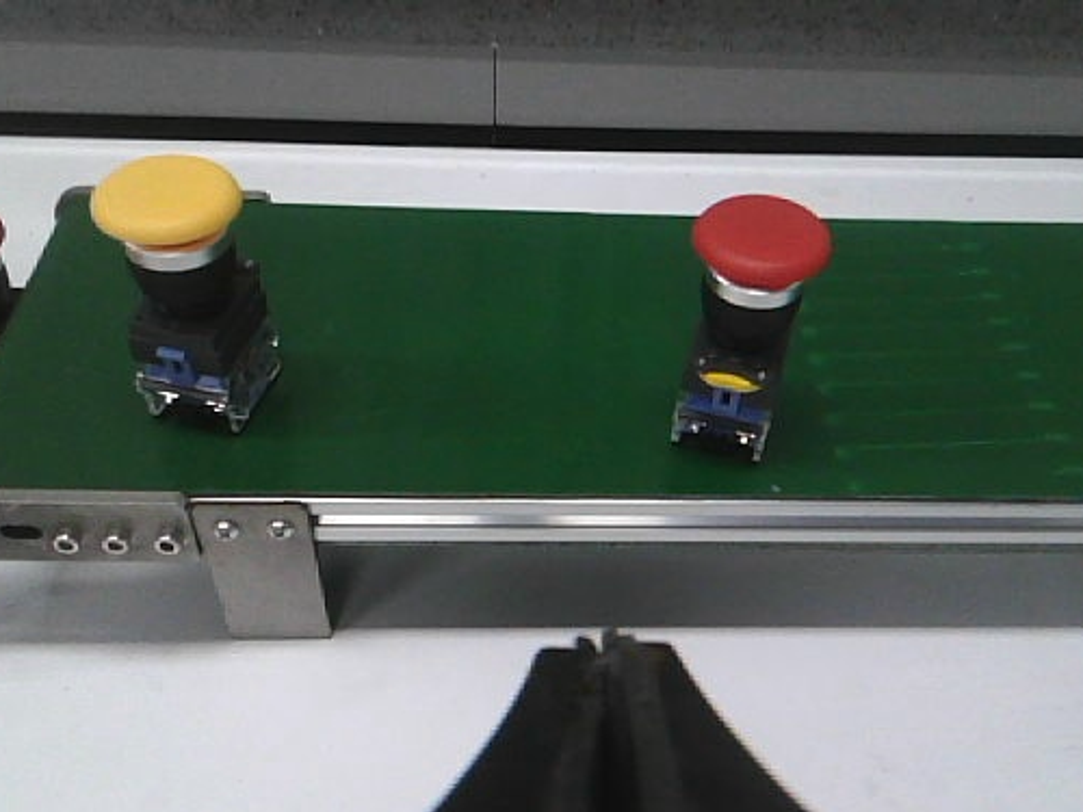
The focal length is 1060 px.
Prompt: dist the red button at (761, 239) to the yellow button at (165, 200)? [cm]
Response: 16.1

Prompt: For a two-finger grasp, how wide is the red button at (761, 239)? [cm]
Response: 3.8

